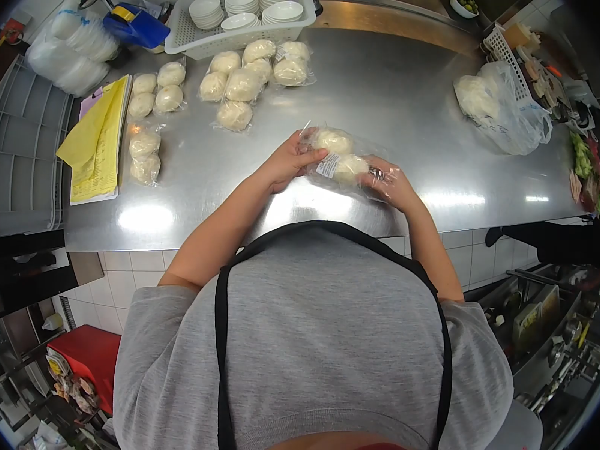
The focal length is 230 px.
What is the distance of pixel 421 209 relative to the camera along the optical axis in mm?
342

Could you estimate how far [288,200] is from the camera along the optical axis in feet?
2.980

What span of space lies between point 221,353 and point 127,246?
44.7 centimetres

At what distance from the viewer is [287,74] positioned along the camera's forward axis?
1.197ft

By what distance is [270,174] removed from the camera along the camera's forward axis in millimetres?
346

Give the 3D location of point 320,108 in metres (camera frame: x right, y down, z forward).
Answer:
(0.119, -0.642, 1.156)

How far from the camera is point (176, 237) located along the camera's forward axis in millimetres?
424

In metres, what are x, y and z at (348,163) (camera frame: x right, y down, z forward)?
(0.076, -0.095, 0.343)

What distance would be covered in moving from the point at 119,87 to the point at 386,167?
2.174 ft

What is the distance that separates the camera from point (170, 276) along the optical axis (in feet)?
0.913

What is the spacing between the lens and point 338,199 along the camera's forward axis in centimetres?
96.7

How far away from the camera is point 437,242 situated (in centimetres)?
32.9

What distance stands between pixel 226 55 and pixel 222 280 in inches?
17.47

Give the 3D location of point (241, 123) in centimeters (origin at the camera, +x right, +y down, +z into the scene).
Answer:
(-10.8, -18.9, 39.1)

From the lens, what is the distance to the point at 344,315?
0.167 metres

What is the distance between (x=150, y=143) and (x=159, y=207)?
0.136 m

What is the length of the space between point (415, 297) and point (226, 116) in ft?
1.323
